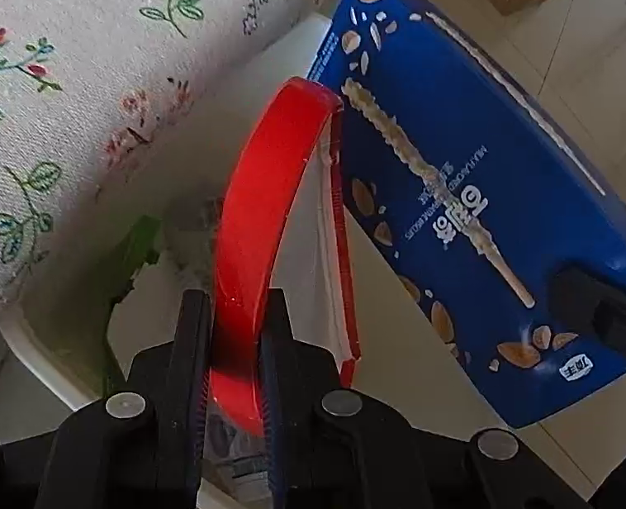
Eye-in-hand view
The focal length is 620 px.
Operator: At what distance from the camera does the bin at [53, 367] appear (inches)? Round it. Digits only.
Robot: 6
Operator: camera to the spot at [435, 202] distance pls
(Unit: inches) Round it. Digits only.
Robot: 8
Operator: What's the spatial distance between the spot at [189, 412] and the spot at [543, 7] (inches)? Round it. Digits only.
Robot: 52
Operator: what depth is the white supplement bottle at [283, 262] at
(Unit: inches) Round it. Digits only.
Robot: no white supplement bottle in view
